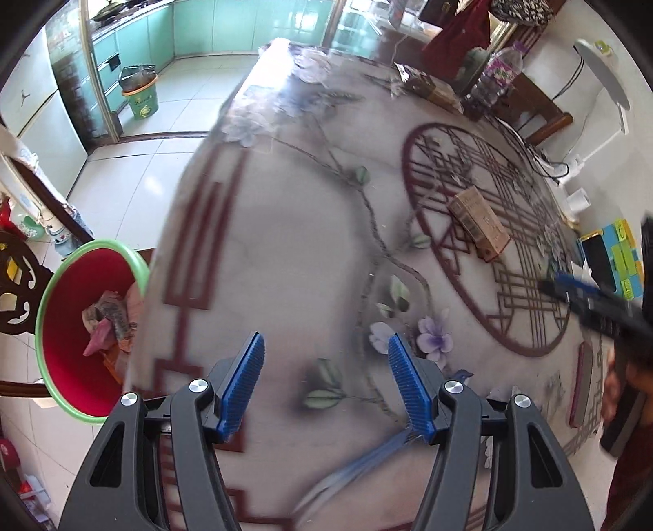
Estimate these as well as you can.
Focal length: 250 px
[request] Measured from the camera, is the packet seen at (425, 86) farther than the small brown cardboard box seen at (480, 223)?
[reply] Yes.
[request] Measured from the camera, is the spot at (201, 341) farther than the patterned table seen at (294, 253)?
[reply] No.
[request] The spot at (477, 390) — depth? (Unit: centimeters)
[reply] 20.3 cm.
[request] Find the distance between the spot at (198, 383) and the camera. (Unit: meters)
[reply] 0.072 m.
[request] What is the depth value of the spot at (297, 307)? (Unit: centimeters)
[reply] 19.3 cm.
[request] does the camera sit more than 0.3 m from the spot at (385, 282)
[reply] No.
